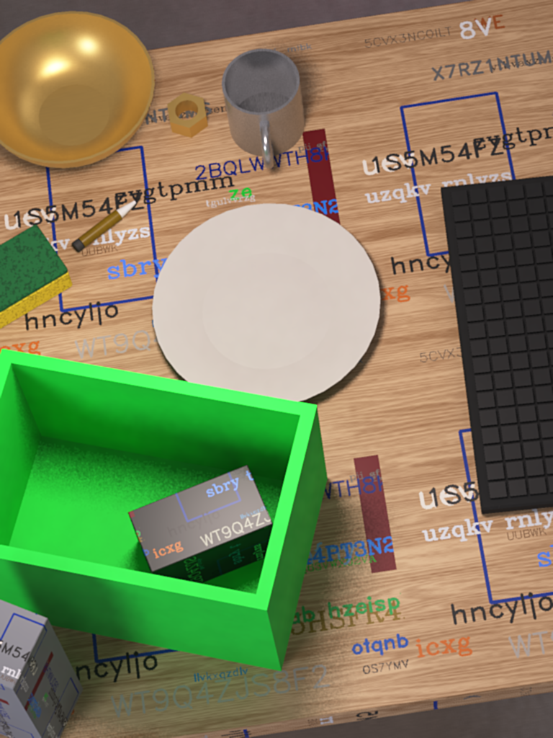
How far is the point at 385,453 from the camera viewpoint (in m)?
2.226

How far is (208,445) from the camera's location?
2181mm

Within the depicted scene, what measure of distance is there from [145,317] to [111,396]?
20.2 centimetres

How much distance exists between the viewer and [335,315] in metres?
2.289

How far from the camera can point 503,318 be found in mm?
2264

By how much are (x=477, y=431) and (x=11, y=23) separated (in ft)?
4.263

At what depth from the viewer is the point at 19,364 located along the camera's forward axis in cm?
210.8

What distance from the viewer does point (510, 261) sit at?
2.287 m

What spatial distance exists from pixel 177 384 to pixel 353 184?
381 millimetres

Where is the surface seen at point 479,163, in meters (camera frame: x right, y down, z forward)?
(0.210, -0.213, 2.358)

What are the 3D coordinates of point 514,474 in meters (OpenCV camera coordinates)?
(0.228, 0.101, 2.188)

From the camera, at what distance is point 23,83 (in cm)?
242.5

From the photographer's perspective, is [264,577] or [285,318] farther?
[285,318]

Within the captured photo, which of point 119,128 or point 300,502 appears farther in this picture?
point 119,128

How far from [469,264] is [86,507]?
45.4 centimetres

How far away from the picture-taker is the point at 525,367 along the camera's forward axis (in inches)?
88.01

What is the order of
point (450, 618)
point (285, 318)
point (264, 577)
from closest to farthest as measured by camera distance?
point (264, 577) < point (450, 618) < point (285, 318)
